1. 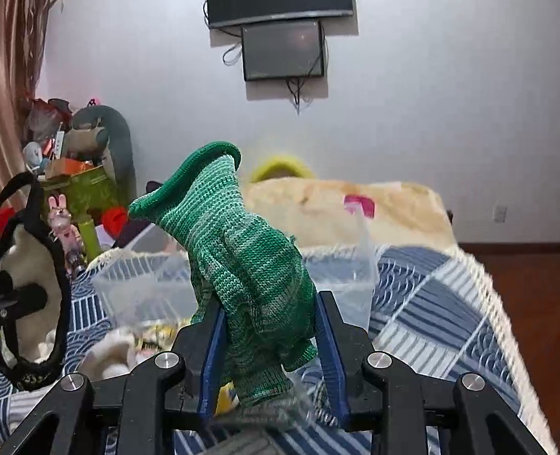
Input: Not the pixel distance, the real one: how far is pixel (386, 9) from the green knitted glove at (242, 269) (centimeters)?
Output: 164 centimetres
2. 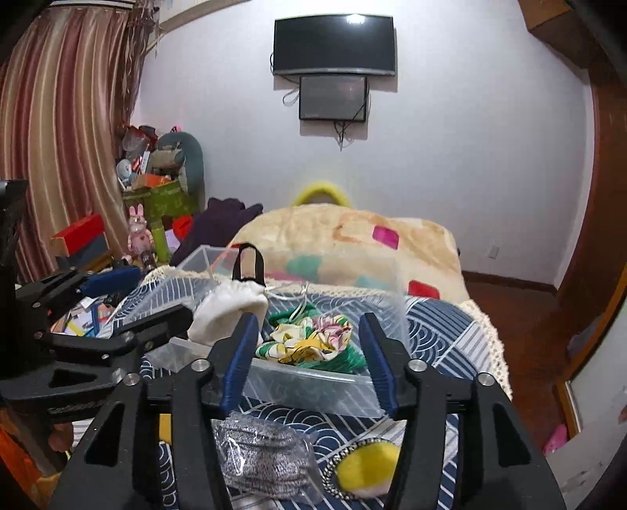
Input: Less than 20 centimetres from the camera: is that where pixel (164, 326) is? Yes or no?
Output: yes
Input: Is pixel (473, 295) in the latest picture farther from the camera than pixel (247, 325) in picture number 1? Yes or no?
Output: yes
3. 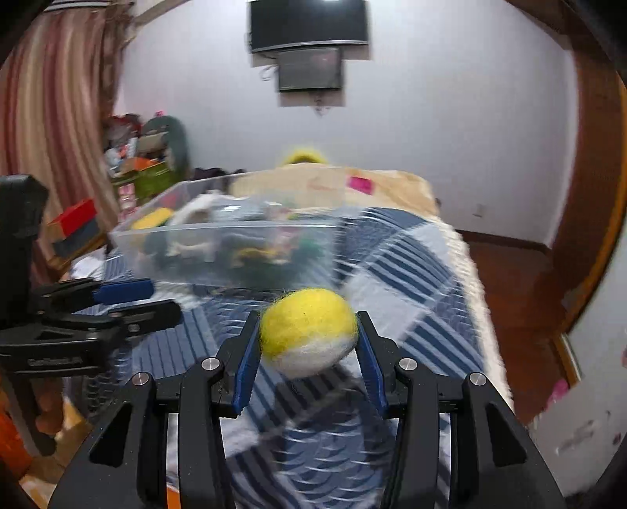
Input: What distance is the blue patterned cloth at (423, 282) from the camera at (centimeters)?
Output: 19 centimetres
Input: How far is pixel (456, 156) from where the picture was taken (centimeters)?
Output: 126 centimetres
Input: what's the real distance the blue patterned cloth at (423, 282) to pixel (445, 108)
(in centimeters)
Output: 152 centimetres
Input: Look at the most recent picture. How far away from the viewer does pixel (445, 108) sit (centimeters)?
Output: 110 centimetres
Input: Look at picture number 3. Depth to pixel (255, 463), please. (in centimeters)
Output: 10 centimetres
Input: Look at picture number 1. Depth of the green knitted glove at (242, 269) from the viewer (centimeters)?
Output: 11 centimetres
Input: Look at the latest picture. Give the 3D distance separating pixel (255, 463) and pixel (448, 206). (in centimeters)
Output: 178 centimetres
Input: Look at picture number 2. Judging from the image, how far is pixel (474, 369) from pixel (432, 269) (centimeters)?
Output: 47 centimetres
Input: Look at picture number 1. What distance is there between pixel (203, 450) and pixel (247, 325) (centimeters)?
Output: 14 centimetres
